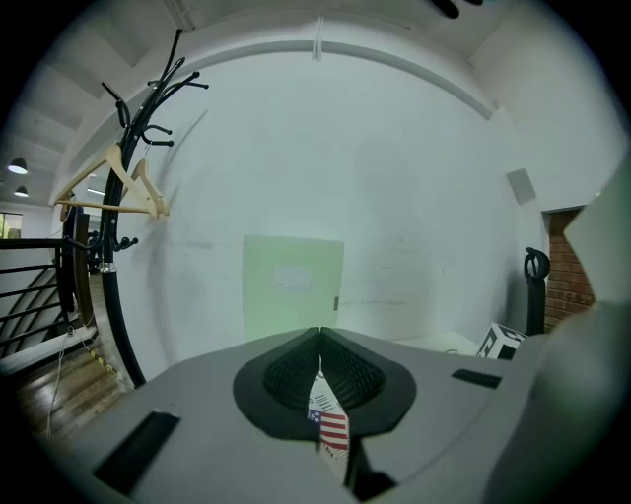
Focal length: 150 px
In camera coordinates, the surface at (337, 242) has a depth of 36 centimeters.
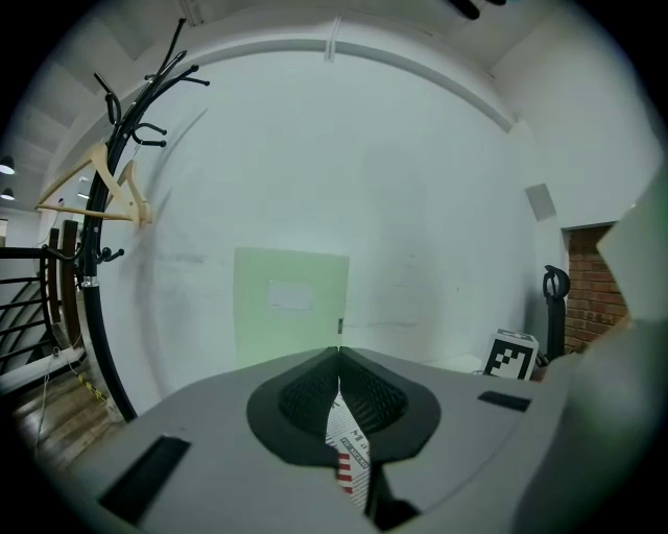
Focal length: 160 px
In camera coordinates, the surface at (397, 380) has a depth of 6 centimeters.
